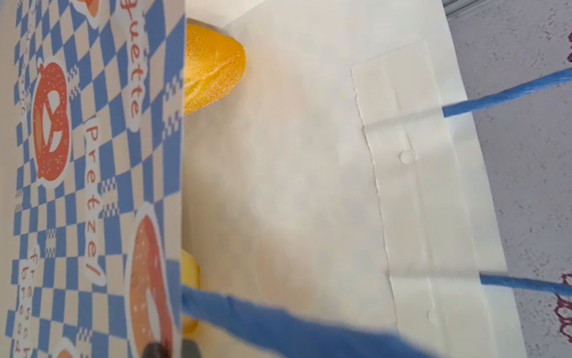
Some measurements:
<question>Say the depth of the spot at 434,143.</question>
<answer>about 9.3 inches</answer>
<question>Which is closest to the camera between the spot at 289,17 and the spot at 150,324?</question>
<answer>the spot at 150,324</answer>
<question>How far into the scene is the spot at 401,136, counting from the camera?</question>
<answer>about 9.5 inches</answer>
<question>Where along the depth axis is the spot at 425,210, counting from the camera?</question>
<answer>about 9.3 inches</answer>
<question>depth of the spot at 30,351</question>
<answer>about 5.6 inches</answer>
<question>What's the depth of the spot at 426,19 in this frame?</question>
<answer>about 9.2 inches</answer>
